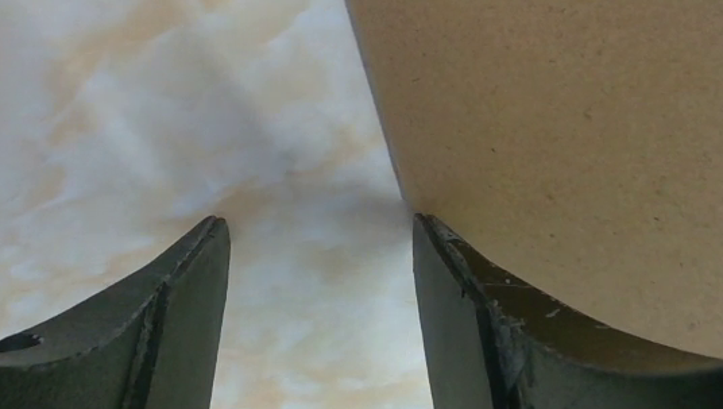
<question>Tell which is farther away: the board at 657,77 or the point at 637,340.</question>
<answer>The board at 657,77</answer>
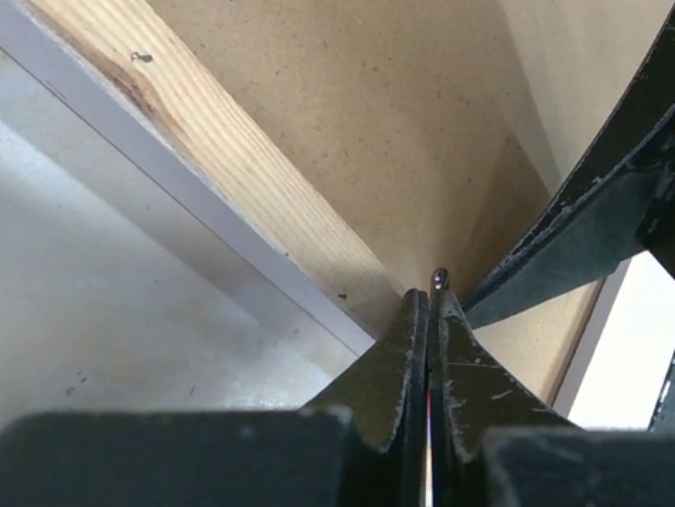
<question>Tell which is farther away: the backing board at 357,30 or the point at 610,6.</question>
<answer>The point at 610,6</answer>
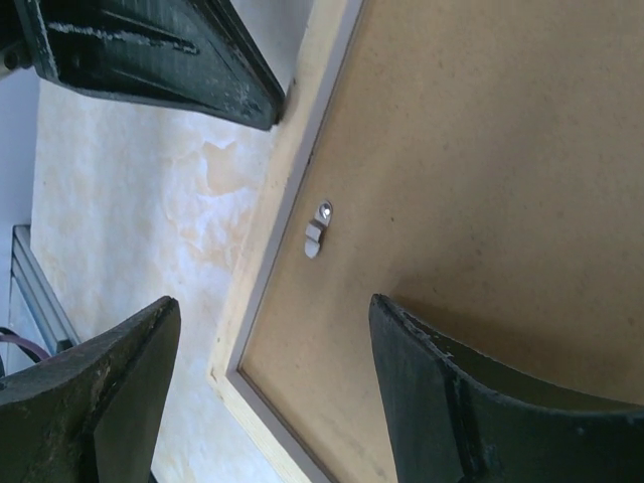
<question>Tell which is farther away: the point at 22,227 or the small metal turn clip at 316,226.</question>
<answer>The point at 22,227</answer>
